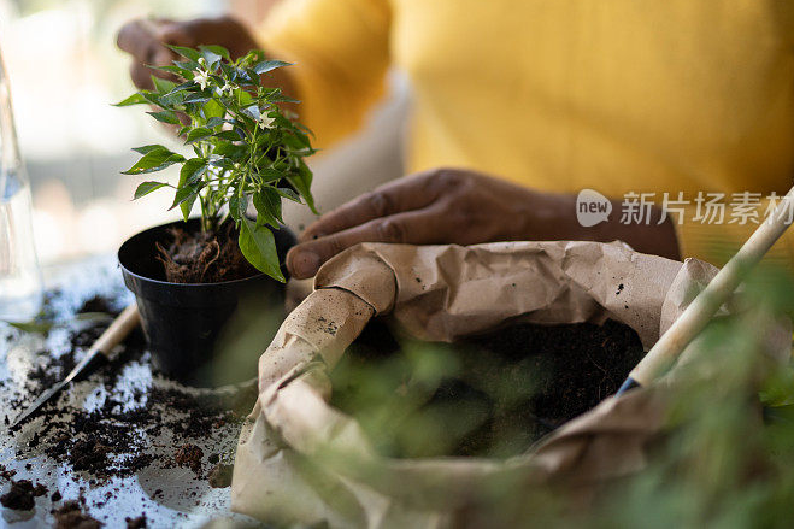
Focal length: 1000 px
[request] From the viewpoint of this shot, is the small garden trowel at (x=88, y=359) under 98 cm away? Return JSON.
[reply] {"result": true}
[request] Check the photo: how much farther is the spot at pixel (x=556, y=212) than the wooden stick at (x=721, y=286) (cm)? Return JSON.
[reply] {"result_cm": 20.9}
[request] Guess how far the black plastic pot at (x=203, y=312) is from the lens. Use cm. Return JSON.
[reply] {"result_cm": 55.3}
[request] How far are the black plastic pot at (x=203, y=312) and the wooden stick at (x=721, y=286) from each other (cm)? Return JSON.
[reply] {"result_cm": 27.3}
[request] What is the direct line distance between the spot at pixel (x=600, y=174) and the small garden trowel at (x=88, y=359) (cm)? Return JSON.
[reply] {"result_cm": 46.2}
[request] Say how far the spot at pixel (x=422, y=268) is from the spot at pixel (x=477, y=340). Use cm. Return JSON.
[reply] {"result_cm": 5.2}
